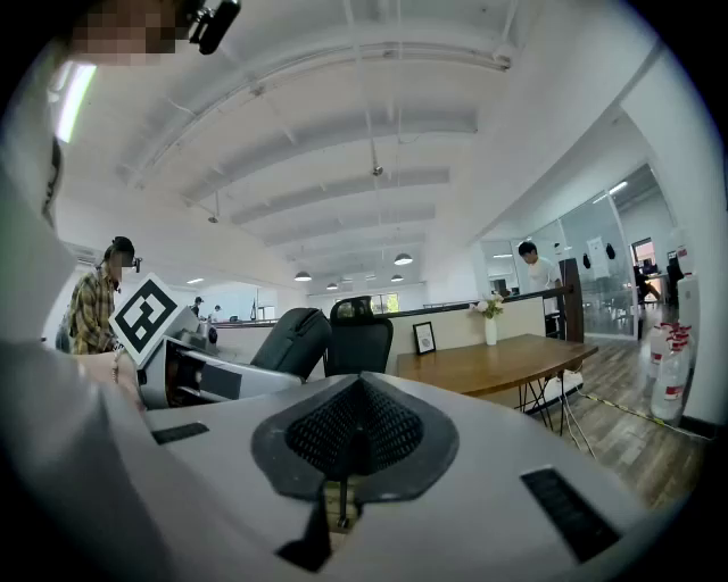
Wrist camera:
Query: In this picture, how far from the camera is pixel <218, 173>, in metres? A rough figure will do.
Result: Approximately 2.16 metres
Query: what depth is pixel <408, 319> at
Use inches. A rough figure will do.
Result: Approximately 46 inches
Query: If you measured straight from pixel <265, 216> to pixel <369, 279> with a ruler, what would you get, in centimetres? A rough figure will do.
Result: Approximately 369 centimetres
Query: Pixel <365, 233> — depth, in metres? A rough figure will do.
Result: Approximately 4.97 metres
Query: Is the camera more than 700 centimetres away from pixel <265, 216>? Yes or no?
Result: No
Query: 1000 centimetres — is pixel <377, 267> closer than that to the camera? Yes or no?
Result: Yes
